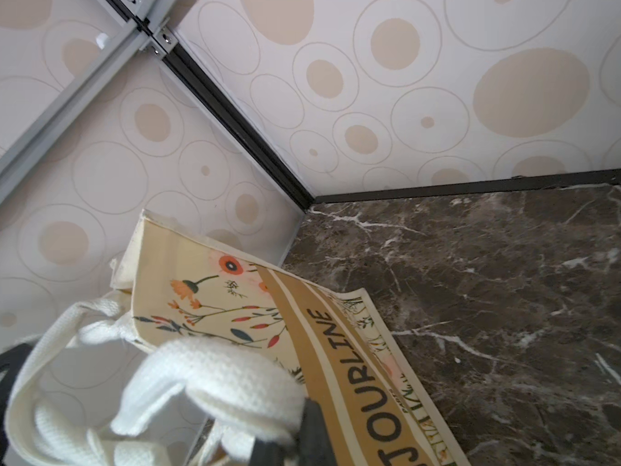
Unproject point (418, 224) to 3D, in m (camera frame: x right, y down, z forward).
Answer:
(0.161, -0.011, 0.470)

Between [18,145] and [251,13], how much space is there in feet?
1.100

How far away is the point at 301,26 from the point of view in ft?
1.330

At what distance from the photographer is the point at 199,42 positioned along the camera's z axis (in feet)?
1.635

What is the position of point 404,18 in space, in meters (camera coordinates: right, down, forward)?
(0.103, -0.220, 0.351)

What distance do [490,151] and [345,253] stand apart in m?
0.247

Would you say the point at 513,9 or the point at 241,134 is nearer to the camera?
the point at 513,9

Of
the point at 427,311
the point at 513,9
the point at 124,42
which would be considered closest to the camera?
the point at 513,9

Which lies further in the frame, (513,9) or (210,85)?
(210,85)

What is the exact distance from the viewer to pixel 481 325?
34.5 cm

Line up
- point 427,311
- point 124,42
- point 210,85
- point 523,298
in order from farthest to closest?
point 210,85
point 124,42
point 427,311
point 523,298

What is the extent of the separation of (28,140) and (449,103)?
532 millimetres

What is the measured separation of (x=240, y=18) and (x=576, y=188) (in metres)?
0.470

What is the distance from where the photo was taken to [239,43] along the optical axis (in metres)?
0.465

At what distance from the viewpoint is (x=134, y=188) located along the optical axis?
47.8cm

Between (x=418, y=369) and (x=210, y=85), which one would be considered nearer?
(x=418, y=369)

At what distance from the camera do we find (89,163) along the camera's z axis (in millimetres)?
434

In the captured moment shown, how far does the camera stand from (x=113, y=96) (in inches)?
17.90

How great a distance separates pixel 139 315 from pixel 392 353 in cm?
30.2

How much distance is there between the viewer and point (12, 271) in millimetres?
373

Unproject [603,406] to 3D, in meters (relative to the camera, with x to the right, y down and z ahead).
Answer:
(0.243, 0.135, 0.261)

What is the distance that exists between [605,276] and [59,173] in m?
0.653

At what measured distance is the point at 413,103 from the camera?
42.9cm
